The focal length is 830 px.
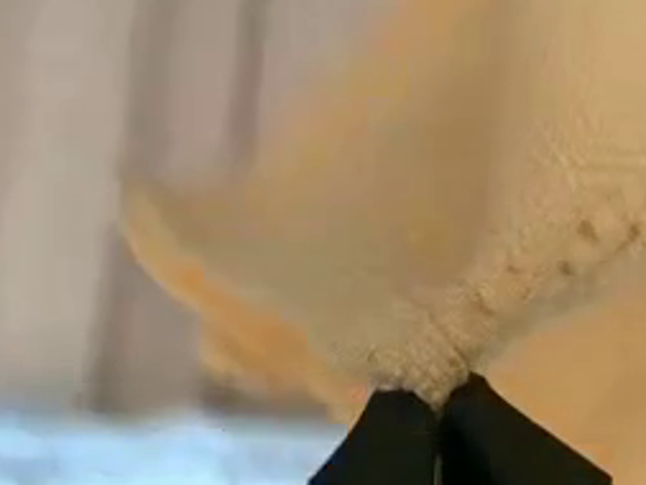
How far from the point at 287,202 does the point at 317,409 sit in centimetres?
9.0

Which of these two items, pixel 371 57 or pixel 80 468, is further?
pixel 371 57

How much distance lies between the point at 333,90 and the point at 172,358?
5.36 inches

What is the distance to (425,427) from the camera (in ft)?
0.285

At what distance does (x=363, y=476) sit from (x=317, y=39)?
32.0cm

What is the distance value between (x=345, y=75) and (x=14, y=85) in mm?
151

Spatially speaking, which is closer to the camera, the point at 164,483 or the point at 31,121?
the point at 164,483

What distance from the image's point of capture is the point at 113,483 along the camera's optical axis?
29.4 centimetres

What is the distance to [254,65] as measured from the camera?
1.227 feet

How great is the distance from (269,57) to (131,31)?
0.212 feet

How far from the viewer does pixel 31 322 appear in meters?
0.355

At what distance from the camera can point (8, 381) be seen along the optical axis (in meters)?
0.349

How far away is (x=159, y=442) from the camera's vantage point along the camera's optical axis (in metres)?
0.301

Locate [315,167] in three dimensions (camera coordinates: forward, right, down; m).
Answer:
(0.362, -0.003, -0.032)

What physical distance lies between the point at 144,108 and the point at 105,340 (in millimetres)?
104

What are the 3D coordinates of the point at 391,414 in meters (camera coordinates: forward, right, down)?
(0.091, 0.008, 0.019)

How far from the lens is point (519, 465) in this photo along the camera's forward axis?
77mm

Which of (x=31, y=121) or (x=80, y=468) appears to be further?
(x=31, y=121)

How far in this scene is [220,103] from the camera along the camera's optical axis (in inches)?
14.61

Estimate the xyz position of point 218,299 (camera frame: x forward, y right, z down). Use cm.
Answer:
(35.0, -4.4, 2.4)

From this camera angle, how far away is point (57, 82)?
37.8 cm
